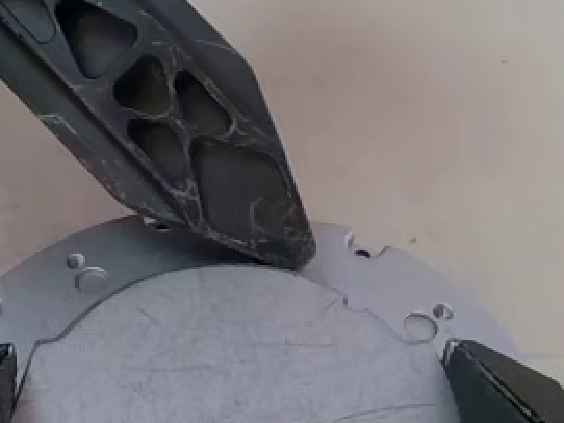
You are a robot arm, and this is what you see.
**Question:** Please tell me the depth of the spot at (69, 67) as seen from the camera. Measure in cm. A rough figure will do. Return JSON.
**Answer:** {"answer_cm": 11}

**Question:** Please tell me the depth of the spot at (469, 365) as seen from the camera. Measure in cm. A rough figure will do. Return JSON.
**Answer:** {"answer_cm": 10}

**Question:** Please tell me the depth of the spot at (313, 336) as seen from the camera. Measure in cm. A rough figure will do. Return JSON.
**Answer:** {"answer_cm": 11}

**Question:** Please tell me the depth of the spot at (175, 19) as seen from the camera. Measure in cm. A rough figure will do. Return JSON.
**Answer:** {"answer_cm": 11}

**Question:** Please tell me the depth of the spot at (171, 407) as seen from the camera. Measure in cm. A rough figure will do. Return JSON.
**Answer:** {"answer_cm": 10}

